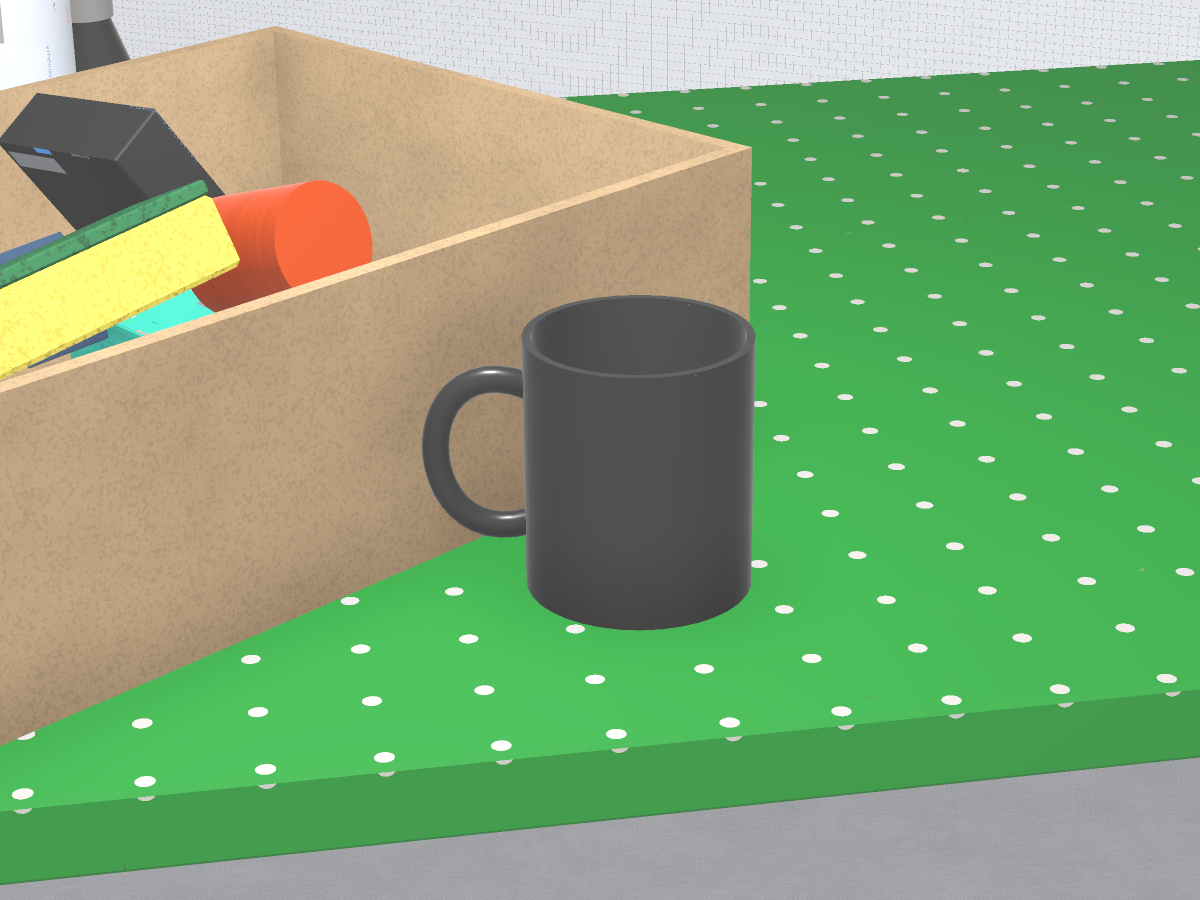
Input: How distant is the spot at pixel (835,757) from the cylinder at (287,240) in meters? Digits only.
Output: 0.296
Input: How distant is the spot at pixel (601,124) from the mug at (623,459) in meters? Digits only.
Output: 0.243
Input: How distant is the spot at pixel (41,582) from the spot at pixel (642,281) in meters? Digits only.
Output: 0.287
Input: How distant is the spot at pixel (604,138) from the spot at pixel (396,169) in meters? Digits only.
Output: 0.139
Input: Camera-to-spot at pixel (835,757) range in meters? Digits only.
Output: 0.851
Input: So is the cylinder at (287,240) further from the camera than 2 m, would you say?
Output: no
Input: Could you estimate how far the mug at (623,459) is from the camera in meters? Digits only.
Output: 0.881
